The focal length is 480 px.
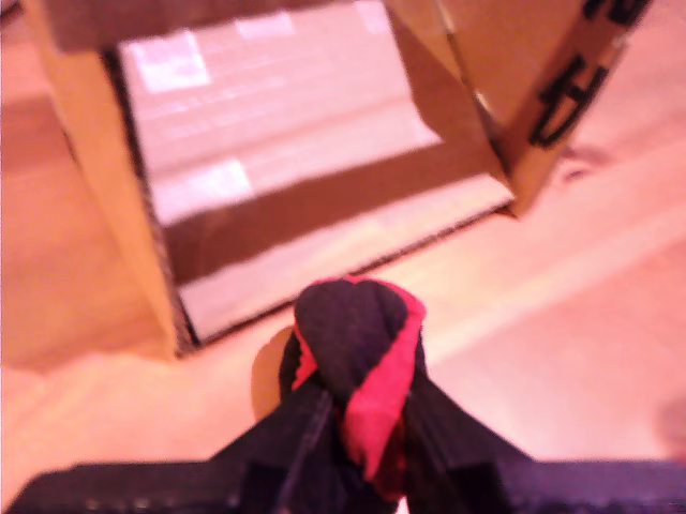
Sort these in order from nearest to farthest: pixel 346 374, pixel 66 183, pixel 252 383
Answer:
pixel 346 374
pixel 252 383
pixel 66 183

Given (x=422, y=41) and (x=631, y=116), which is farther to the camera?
(x=631, y=116)

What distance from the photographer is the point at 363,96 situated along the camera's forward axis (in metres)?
0.181

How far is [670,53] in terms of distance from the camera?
31.5cm

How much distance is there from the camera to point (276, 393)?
146 millimetres

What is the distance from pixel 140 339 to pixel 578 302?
15.3cm

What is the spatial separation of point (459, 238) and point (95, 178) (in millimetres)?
132

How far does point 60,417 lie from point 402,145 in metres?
0.143

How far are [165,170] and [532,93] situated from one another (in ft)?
0.435

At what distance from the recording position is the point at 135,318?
0.156 m

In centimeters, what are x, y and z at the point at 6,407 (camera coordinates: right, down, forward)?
(-9.4, 4.1, 13.5)

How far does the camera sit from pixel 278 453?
0.259 feet

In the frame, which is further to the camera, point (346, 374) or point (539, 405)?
point (539, 405)

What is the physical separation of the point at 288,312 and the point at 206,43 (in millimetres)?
93

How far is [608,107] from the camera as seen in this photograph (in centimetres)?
26.5

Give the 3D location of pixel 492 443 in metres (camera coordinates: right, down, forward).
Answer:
(0.025, 0.031, 0.082)

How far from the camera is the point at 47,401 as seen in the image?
0.137 meters

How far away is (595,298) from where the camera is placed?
18.2 centimetres

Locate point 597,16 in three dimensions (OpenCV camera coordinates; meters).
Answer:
(0.078, -0.076, 0.150)

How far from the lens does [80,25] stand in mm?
67

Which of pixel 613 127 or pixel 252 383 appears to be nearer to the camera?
pixel 252 383

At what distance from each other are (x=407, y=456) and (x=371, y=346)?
0.024 m

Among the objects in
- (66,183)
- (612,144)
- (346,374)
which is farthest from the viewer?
(612,144)
